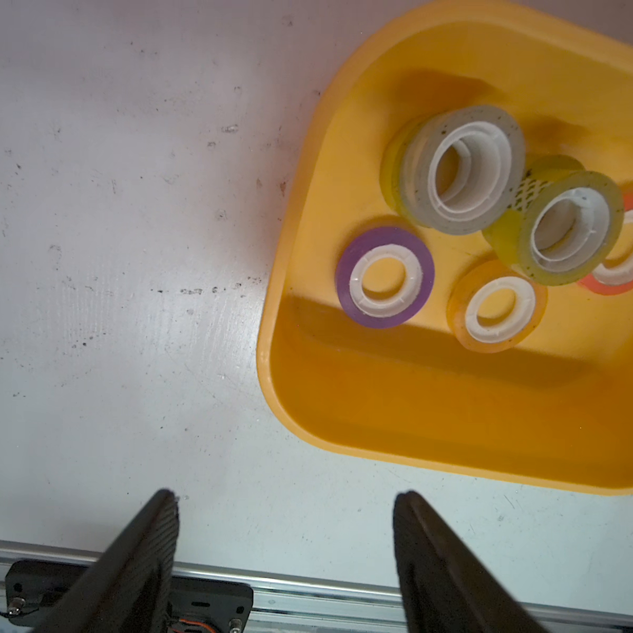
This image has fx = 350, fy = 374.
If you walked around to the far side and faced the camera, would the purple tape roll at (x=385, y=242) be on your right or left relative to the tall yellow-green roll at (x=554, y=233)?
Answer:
right
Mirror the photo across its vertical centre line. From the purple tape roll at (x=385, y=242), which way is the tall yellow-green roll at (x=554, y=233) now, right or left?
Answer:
left
